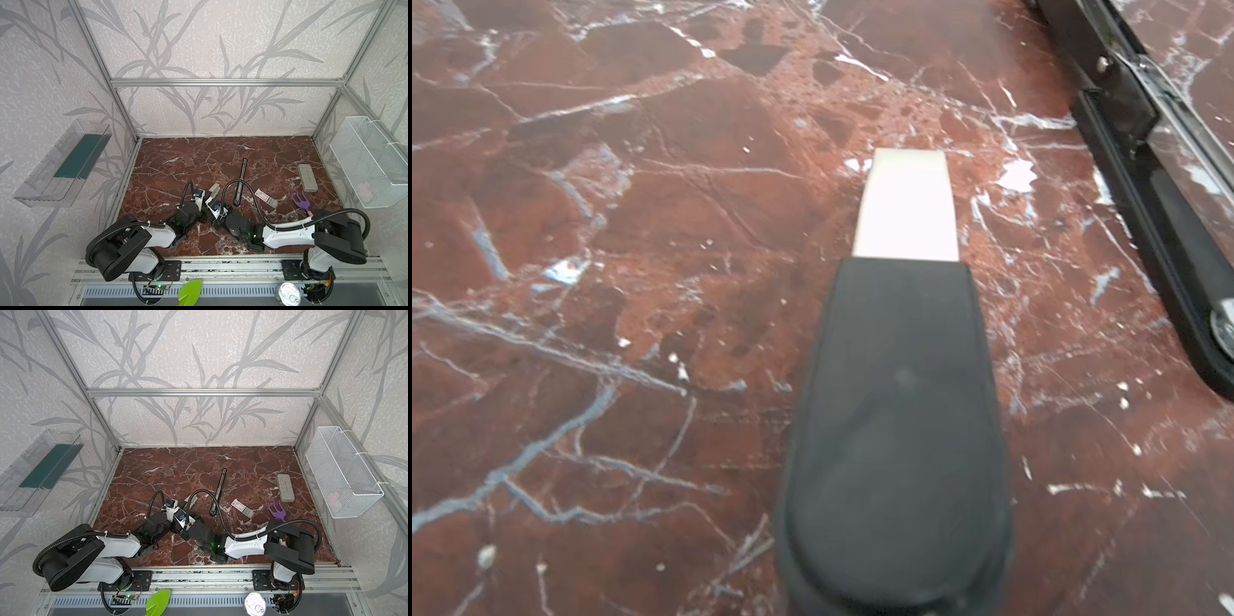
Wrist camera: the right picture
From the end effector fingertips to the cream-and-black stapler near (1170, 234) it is 175 millimetres.
